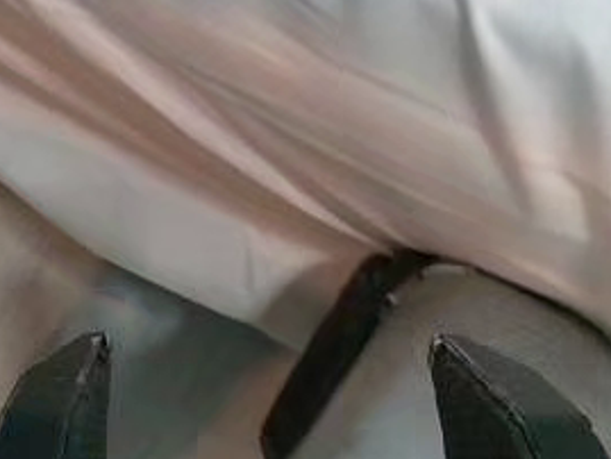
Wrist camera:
1. Is distance camera to pixel <509, 196> smaller than 34 cm? True or false?
true
2. Distance of pixel <128, 355> from the lens? Use centimetres. Round it.
57 cm
3. what depth is pixel <282, 60> at
Use centimetres. Round it.
22 cm
4. Could you estimate how far pixel <534, 264> is from the camera? Use centimetres. Round it.
22 cm
5. What is the depth value of pixel <450, 441>? Use centimetres. Round it.
11 cm
